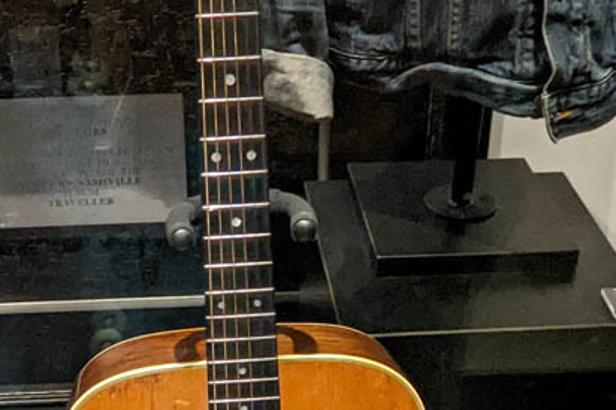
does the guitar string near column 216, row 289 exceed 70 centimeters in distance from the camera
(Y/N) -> Y
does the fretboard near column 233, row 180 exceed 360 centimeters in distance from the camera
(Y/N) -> N
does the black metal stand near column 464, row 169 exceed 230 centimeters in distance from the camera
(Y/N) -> N
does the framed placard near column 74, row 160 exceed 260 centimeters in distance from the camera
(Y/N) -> N
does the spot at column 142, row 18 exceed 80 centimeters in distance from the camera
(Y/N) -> Y
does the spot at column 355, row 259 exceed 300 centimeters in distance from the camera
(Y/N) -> N
